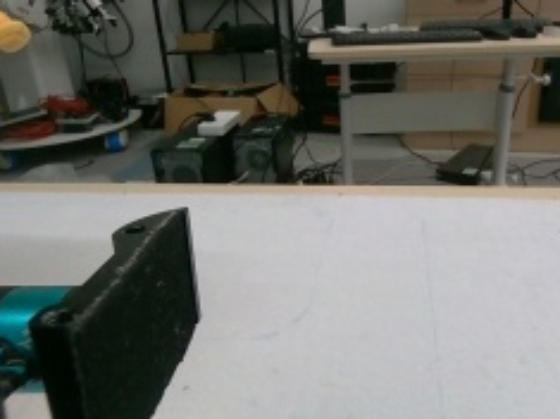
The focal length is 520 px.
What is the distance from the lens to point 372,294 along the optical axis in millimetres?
310

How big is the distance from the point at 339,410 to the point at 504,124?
180.1 centimetres

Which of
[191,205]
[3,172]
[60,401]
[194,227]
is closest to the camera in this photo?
[60,401]

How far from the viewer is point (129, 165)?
2.66 metres

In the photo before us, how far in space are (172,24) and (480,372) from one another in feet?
11.16

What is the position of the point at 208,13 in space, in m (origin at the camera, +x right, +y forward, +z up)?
(-0.435, 3.322, 1.233)

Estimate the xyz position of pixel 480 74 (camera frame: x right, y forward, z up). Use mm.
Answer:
(909, 2251, 612)

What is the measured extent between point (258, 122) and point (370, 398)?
5.727 ft

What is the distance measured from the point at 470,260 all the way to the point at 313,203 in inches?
5.95

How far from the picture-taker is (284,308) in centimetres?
30.6

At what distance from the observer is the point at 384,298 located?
304 mm

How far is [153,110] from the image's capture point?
10.777ft

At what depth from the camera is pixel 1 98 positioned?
2.94 metres

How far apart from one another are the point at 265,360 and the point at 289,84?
2857mm

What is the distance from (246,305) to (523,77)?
2.34 meters

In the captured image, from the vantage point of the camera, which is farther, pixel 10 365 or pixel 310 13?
pixel 310 13

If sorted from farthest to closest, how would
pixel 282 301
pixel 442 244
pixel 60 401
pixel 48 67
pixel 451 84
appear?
1. pixel 48 67
2. pixel 451 84
3. pixel 442 244
4. pixel 282 301
5. pixel 60 401

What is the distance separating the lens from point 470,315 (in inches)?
11.04

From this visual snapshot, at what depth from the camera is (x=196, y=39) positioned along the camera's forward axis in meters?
3.09

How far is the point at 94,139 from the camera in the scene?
302.2 centimetres

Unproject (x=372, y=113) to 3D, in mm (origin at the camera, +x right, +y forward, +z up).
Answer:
(342, 1859, 351)

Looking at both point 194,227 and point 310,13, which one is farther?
point 310,13

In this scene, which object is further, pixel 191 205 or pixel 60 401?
pixel 191 205
